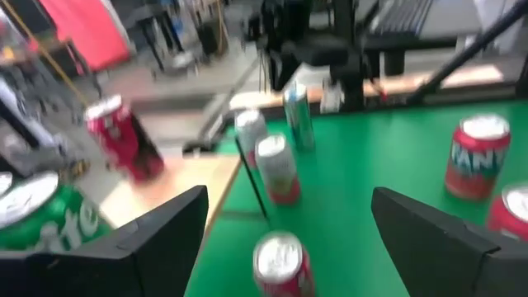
the green can located at (52,221) up/down offset (gripper frame): down: 7 centimeters
TCP approach offset of the red cola can located at (481,137): 24 centimeters
sideways alignment to the red cola can located at (481,137): right: 28 centimeters
